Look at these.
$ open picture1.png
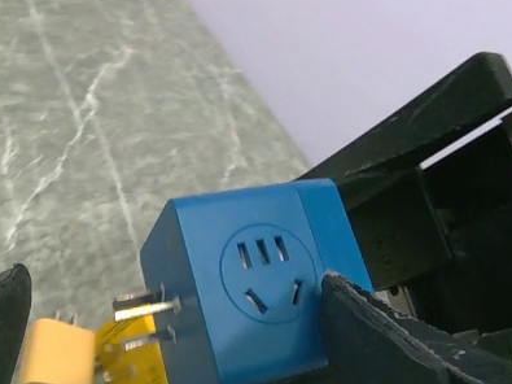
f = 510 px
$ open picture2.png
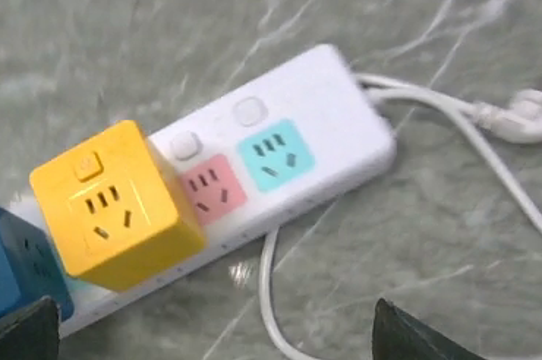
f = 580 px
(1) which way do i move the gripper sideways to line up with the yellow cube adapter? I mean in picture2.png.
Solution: left
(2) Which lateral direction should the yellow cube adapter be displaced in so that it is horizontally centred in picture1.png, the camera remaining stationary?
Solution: right
